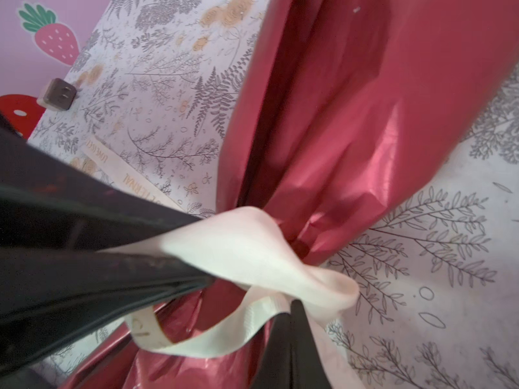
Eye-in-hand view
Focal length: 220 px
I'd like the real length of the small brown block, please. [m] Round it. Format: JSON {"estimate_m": 0.05}
